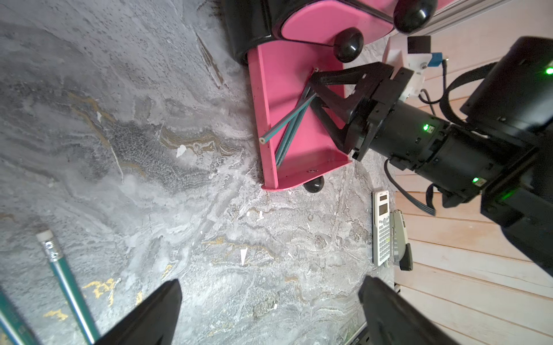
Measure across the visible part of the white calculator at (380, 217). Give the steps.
Physical size ~ 16.7 cm
Opposite edges: (380, 191), (382, 263)
Size in the image = sqrt((382 - 380)**2 + (263 - 191)**2) = 72 px
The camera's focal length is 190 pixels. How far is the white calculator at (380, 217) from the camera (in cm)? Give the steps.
Distance = focal length * physical size / size in the image = 190 * 16.7 / 72 = 44.1 cm
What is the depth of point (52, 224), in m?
0.130
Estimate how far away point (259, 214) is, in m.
0.245
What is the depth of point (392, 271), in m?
0.571
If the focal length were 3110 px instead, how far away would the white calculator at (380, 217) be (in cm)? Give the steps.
Distance = focal length * physical size / size in the image = 3110 * 16.7 / 72 = 721.3 cm
